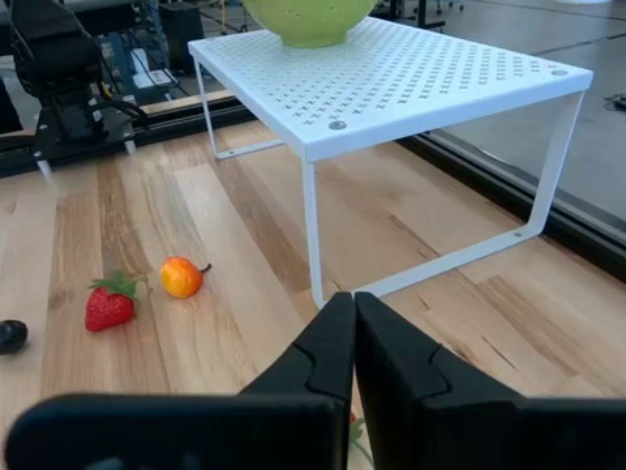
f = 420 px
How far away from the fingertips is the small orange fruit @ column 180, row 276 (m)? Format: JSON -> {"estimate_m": 0.245}
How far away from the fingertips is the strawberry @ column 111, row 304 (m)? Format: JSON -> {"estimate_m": 0.251}
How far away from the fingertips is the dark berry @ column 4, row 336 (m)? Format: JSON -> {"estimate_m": 0.292}
